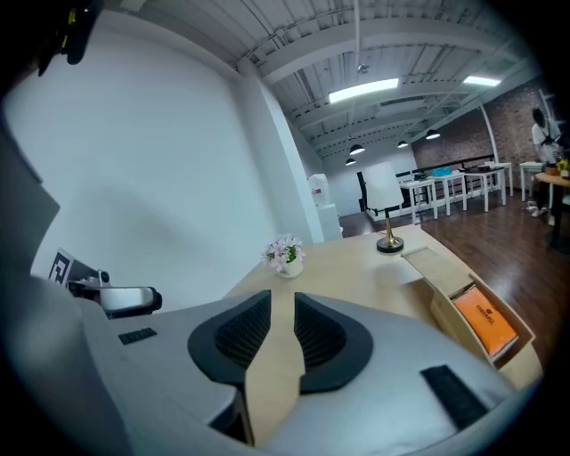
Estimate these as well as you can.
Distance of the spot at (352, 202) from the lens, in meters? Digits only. 4.747
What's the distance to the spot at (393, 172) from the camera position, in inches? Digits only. 16.6
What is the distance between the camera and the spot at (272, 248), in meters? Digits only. 0.572
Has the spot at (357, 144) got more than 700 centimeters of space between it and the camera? No
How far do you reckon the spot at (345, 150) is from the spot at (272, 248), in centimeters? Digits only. 540.5
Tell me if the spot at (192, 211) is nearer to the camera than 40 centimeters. No
